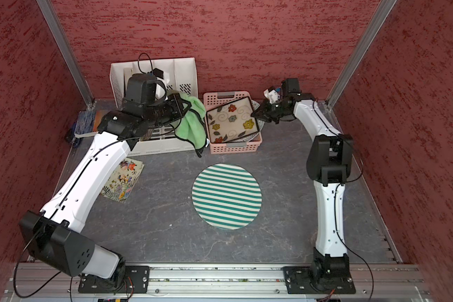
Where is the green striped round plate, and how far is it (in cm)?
(225, 196), 92.4 cm
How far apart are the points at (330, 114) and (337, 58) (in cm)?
28.6
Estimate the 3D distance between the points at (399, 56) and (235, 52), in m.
0.565
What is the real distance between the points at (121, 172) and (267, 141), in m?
0.610
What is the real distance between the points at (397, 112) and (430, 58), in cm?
19.7
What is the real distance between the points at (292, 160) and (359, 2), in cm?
62.7
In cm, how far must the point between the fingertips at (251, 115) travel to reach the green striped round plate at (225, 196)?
34.6
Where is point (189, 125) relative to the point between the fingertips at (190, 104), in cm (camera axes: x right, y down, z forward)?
-0.3, 6.1, 2.3
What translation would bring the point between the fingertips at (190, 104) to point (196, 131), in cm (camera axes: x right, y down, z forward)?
1.7, 8.0, 2.5
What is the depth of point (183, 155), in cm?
103.7
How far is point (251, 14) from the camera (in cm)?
93.1
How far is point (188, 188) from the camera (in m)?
0.943
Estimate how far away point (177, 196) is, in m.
0.926
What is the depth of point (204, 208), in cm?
89.2
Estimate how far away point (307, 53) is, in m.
1.062
